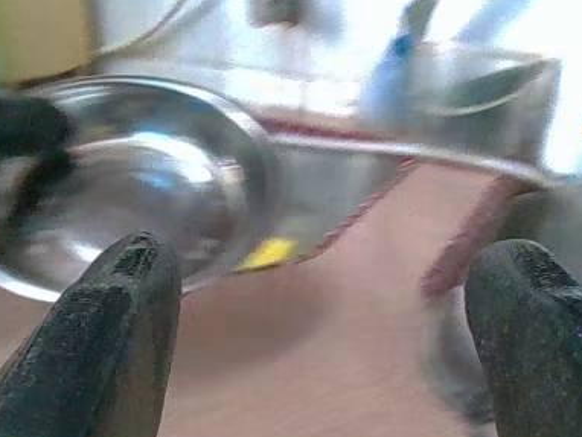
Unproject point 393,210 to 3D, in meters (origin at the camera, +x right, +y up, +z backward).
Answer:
(0.072, 0.005, -0.435)

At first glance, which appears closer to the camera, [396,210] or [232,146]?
[232,146]

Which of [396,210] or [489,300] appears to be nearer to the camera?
[489,300]

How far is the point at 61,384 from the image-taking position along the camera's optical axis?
2.38 inches

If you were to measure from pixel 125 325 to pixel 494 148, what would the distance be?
49.9cm

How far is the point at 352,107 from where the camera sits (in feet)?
2.248

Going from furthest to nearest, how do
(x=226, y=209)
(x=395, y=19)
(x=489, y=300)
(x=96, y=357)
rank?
1. (x=395, y=19)
2. (x=226, y=209)
3. (x=489, y=300)
4. (x=96, y=357)

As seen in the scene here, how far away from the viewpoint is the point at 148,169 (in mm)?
310

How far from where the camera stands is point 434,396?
0.809 ft

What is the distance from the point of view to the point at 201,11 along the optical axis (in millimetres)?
737

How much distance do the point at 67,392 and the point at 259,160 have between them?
22.9cm

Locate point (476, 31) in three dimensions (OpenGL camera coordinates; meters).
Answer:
(0.179, 0.181, -0.602)

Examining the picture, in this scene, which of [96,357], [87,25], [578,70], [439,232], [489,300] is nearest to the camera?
[96,357]

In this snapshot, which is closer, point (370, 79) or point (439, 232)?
point (439, 232)

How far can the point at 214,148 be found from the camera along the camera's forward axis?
1.013 ft

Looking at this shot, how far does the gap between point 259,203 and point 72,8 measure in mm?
606

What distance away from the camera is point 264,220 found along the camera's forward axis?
0.261 m

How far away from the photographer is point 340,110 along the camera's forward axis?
69.4 cm

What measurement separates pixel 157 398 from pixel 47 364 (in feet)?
0.079

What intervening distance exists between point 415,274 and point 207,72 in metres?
0.499

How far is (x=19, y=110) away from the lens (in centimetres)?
27.7

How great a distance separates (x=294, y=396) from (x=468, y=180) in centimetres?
31.4

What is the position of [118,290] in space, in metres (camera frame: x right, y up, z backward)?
(-0.022, -0.009, -0.075)
